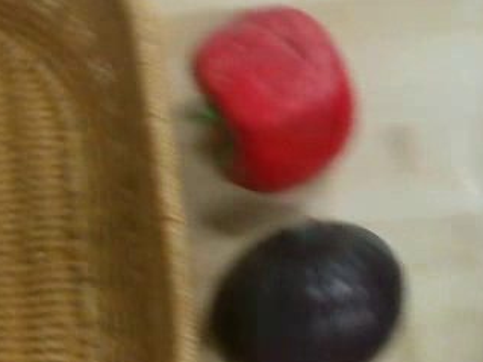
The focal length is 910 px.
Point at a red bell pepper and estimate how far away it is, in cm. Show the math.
Location: (273, 74)
Endpoints: (249, 13), (309, 178)
Size in pixels = √((309 − 249)² + (178 − 13)²) = 176 px
Physical size ≈ 7.5 cm
Depth = focal length × physical size / size in pixels = 910 × 7.5 / 176 = 38.8 cm
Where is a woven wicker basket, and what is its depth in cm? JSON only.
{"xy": [0, 287], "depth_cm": 41.7}
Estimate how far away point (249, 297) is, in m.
0.36
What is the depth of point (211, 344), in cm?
41.3
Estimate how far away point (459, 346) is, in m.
0.41
